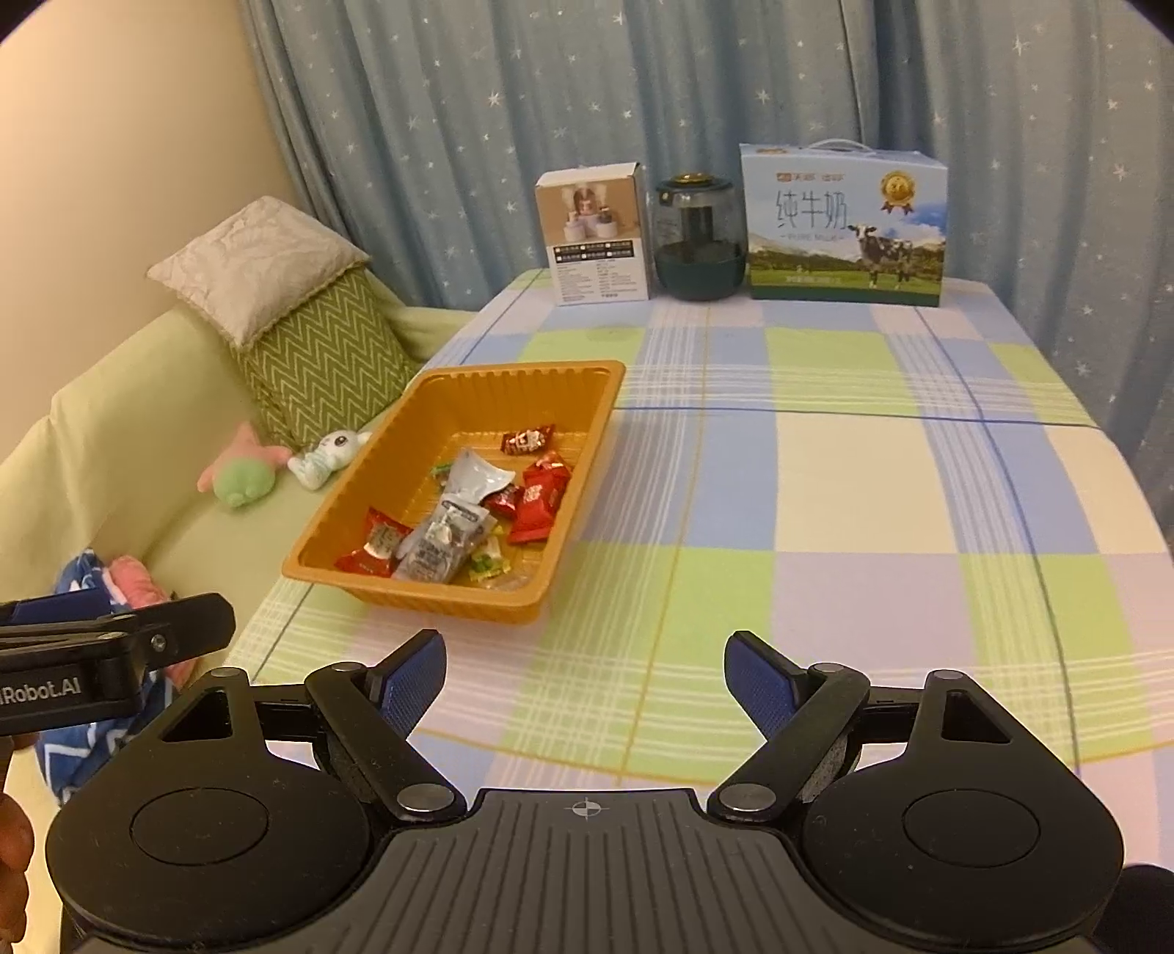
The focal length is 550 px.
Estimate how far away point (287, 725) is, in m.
0.08
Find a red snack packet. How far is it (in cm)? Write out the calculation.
Position in the image: (519, 442)
Endpoints: (501, 447), (552, 436)
Span in pixels = √((552 − 501)² + (447 − 436)²) = 52 px
Real span ≈ 4.9 cm
Distance from the camera = focal length × real span / span in pixels = 550 × 4.9 / 52 = 51.8 cm
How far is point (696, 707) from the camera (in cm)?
31.0
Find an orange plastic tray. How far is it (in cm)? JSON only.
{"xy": [450, 409], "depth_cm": 54.6}
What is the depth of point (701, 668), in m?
0.33
